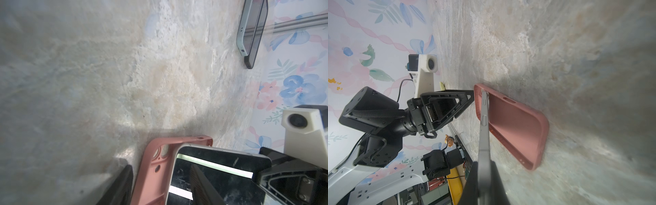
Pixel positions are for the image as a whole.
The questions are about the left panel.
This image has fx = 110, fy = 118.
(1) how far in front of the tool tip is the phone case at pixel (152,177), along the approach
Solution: 1.1 centimeters from the fingertips.
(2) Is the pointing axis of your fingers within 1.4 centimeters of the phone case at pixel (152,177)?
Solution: Nope.
